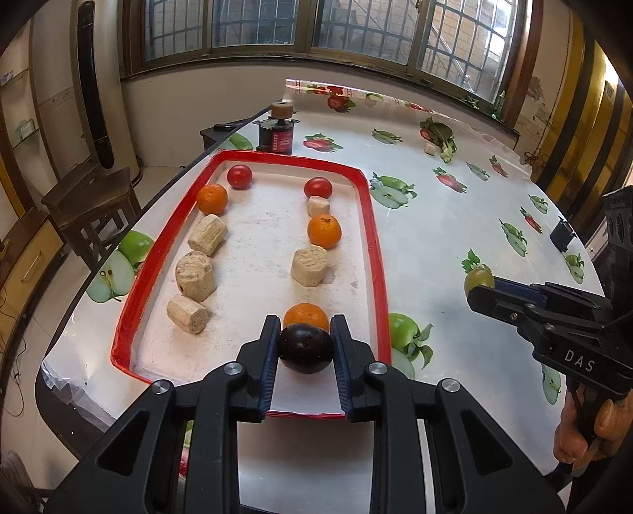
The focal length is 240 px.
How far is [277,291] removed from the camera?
21.4 cm

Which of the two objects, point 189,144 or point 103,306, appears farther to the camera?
point 189,144

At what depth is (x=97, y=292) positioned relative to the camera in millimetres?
169

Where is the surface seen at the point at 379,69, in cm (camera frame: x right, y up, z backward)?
(41.0, 104.1, -99.2)

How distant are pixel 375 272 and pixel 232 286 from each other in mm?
130

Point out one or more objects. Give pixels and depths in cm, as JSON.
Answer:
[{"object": "orange", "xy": [307, 315], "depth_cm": 17.0}, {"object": "red tray", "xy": [374, 245], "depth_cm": 23.2}, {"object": "dark plum", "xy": [306, 348], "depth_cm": 10.5}, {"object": "red tomato", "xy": [317, 187], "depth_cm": 28.1}, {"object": "beige cut chunk", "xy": [309, 265], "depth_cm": 20.1}, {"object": "smaller chunk", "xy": [319, 206], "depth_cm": 26.8}]

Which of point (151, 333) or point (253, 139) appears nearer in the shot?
point (151, 333)

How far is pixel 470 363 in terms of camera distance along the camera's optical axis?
18.1cm

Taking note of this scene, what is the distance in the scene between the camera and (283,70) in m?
1.07

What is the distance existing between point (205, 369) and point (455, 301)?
252 millimetres

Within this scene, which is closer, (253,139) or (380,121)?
(253,139)

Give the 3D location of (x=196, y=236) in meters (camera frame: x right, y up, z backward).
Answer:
(-0.101, 0.022, -0.213)

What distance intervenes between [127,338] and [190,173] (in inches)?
8.92

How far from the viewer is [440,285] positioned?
241 millimetres

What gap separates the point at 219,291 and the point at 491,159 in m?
0.83

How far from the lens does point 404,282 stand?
23.8 centimetres

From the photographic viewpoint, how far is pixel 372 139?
484 mm

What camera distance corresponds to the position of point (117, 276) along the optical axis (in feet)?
0.62
